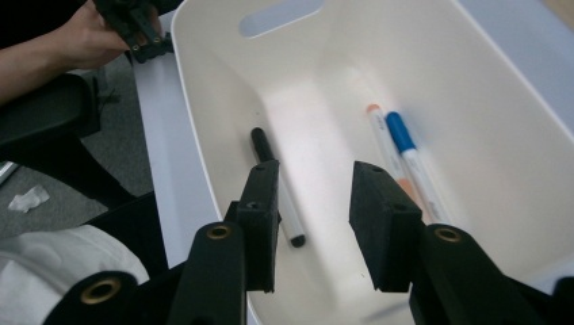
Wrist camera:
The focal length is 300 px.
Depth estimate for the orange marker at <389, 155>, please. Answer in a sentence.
The range from the camera to the orange marker at <389, 155> is 28.3 cm.

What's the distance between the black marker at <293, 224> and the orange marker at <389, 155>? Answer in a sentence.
The segment joining the black marker at <293, 224> and the orange marker at <389, 155> has a length of 11.3 cm.

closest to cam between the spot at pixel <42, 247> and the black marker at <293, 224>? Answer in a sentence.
Of the spot at pixel <42, 247> and the black marker at <293, 224>, the one in front from the camera's view is the black marker at <293, 224>.

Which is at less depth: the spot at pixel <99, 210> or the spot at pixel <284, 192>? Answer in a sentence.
Comparing the spot at pixel <99, 210> with the spot at pixel <284, 192>, the nearer to the camera is the spot at pixel <284, 192>.

